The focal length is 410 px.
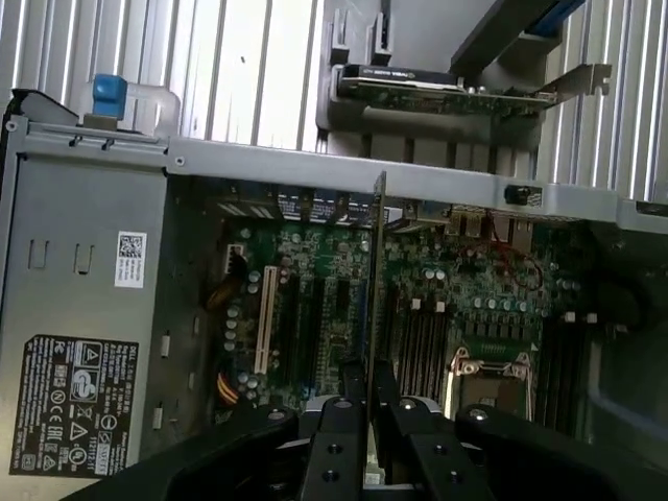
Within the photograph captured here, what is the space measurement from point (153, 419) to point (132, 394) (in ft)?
0.094

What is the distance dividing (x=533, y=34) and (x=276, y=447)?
0.378 m

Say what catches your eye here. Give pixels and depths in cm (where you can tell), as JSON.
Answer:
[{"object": "socket", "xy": [492, 380], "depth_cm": 35.4}, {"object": "ram", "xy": [376, 261]}]

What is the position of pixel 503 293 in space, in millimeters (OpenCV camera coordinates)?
(149, 34, 357)

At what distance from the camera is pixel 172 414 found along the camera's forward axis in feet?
0.800

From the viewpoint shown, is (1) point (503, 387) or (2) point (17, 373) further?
(1) point (503, 387)

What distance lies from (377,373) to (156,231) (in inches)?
4.80

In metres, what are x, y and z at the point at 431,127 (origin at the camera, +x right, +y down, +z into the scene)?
(0.089, -0.116, 0.372)

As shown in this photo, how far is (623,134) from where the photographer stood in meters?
0.388

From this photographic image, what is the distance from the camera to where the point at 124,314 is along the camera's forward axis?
18.9 centimetres

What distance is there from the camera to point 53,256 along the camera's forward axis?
0.186 m

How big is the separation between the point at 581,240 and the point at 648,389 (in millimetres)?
130

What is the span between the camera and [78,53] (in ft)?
1.125

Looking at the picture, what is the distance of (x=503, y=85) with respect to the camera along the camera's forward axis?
37.0 centimetres

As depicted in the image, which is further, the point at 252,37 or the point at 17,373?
the point at 252,37

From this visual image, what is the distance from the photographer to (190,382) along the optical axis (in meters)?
0.277

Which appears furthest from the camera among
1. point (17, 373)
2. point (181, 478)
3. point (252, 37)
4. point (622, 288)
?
point (252, 37)

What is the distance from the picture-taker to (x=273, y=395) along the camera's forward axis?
0.340 meters
